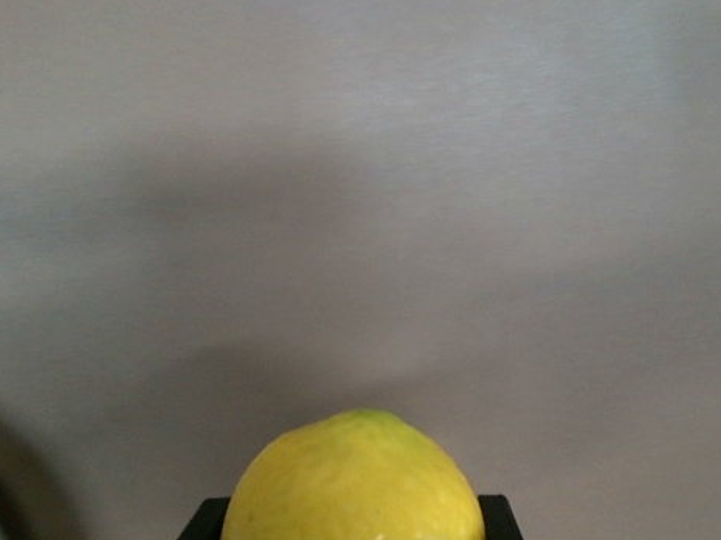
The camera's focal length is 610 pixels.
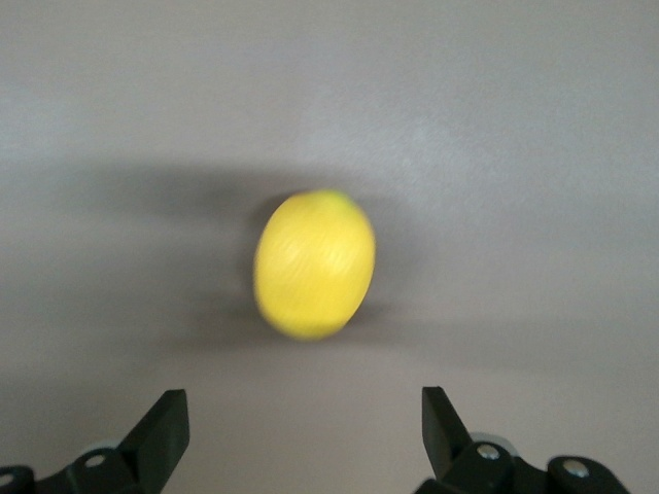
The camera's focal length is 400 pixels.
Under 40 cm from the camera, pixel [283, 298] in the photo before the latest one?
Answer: yes
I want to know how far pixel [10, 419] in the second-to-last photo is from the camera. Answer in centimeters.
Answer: 25.2 cm or so.
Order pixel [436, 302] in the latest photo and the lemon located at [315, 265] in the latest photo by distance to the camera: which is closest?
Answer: The lemon located at [315, 265] in the latest photo, by the look of it.
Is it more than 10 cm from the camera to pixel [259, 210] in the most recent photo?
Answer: yes
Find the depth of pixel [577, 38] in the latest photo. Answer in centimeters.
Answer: The camera is 22.6 cm from pixel [577, 38] in the latest photo.
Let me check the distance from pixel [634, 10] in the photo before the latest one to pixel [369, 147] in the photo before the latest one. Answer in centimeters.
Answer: About 10.9 cm, straight-line.
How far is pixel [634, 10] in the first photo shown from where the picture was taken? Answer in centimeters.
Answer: 21.8 cm or so.
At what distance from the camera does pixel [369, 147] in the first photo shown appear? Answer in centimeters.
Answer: That's 22.9 cm.
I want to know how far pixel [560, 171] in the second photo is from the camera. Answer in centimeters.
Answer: About 23.9 cm.
